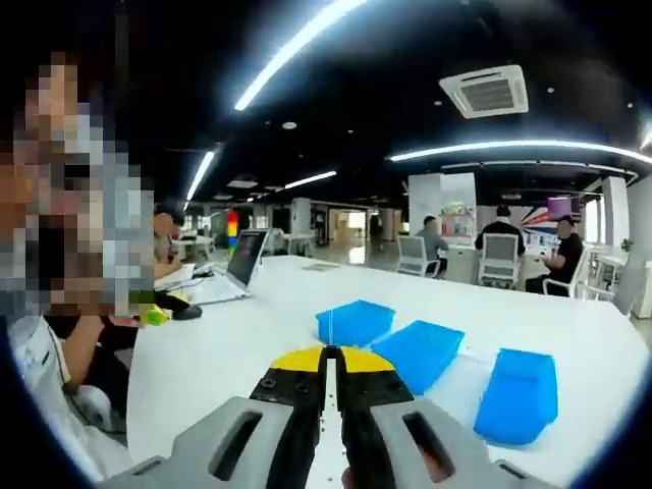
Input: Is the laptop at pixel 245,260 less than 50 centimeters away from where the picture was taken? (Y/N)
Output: N
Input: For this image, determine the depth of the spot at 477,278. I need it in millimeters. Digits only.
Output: 2443
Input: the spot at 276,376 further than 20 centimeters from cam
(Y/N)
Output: N
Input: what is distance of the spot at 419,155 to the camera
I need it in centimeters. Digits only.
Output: 350.9
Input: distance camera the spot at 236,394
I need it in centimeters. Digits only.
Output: 25.5
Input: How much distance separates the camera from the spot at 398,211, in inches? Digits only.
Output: 184.7
